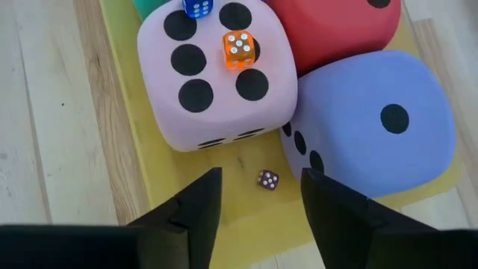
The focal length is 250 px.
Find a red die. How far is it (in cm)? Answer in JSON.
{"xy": [337, 29], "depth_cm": 13.7}
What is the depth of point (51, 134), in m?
0.185
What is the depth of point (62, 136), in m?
0.186
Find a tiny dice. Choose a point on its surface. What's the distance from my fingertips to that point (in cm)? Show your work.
Where the fingertips would meet: at (265, 177), depth ≈ 10.9 cm
Tiny dice: at (267, 179), depth ≈ 19.9 cm
Ahead = object depth - fingertip depth = 19.9 - 10.9 = 9.0 cm
Right of the fingertips ≈ 1.1 cm
Down from the fingertips ≈ 1.7 cm
Total distance = sqrt(ahead^2 + right^2 + down^2) = sqrt(9.0^2 + 1.1^2 + 1.7^2) = 9.2 cm
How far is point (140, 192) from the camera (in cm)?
18.8
